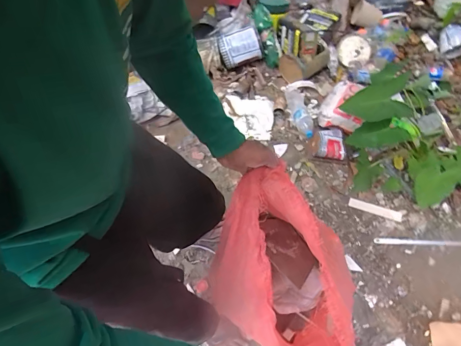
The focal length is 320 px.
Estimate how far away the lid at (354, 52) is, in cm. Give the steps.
Endpoints: (336, 50), (371, 50)
Real size ≈ 18.6 cm
Apparent size = 371 - 336 = 35 px
Distance = focal length · real size / apparent size = 320 · 18.6 / 35 = 170.1 cm
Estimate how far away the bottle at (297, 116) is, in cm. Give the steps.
Endpoints: (290, 90), (308, 138)
Real size ≈ 23.9 cm
Apparent size = √((308 - 290)² + (138 - 90)²) = 51 px
Distance = focal length · real size / apparent size = 320 · 23.9 / 51 = 150.0 cm
